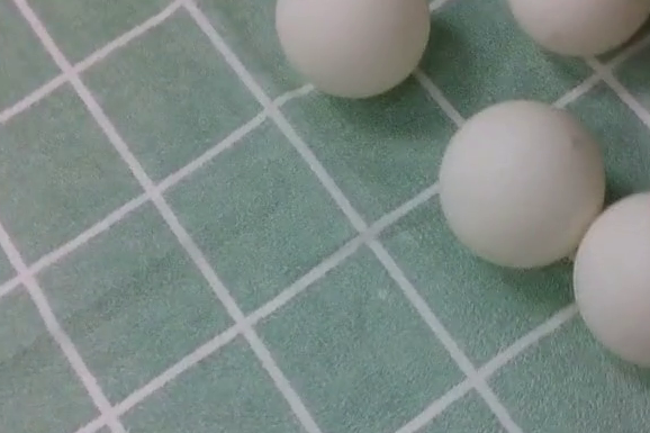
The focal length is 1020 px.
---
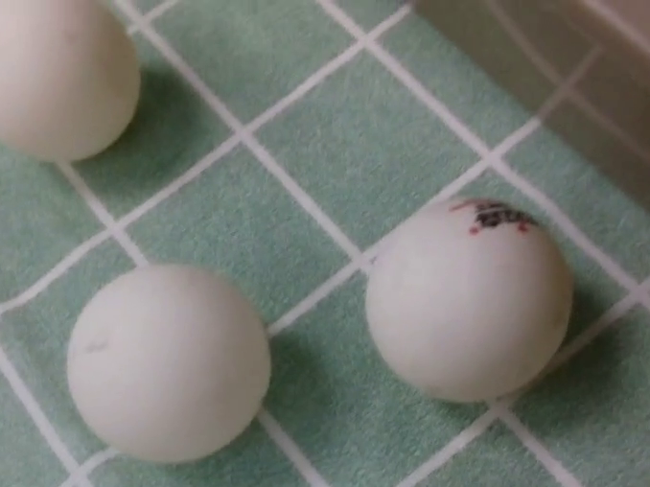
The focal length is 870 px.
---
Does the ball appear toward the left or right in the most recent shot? left
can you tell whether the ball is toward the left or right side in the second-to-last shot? right
